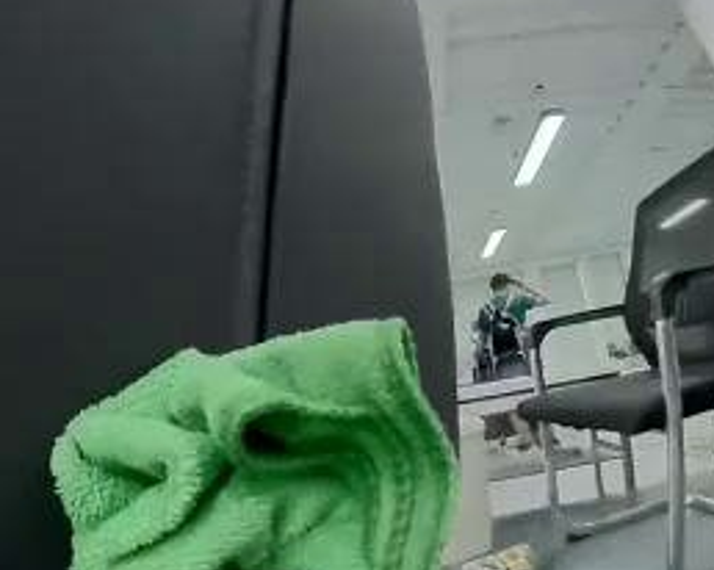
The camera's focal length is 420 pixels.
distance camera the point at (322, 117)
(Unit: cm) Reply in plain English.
Somewhere near 15.4 cm.

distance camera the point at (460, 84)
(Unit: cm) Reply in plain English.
309.9 cm from the camera.

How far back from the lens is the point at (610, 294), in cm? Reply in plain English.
The depth is 583.6 cm.

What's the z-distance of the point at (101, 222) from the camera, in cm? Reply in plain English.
Somewhere near 8.3 cm.

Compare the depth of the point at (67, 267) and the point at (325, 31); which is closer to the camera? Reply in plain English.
the point at (67, 267)

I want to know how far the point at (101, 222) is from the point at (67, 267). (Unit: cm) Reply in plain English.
Looks like 1.3 cm.

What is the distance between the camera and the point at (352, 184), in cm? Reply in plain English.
Roughly 17.0 cm.

